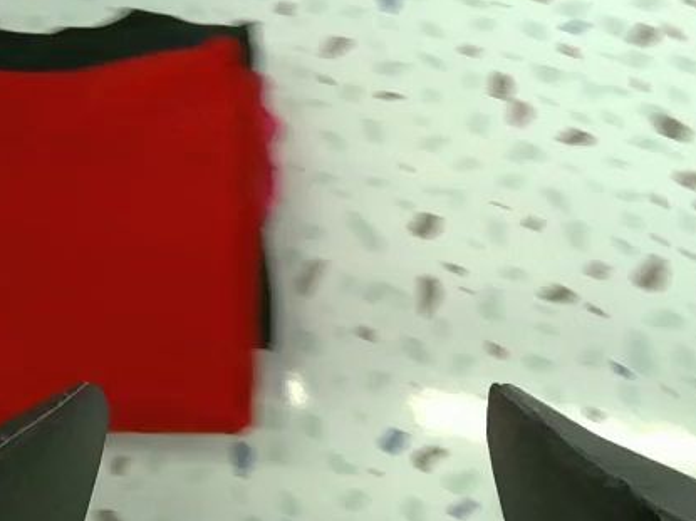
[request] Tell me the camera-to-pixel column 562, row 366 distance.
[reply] 15.3 inches.
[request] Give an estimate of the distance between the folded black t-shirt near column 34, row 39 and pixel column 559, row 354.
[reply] 15.3 inches.
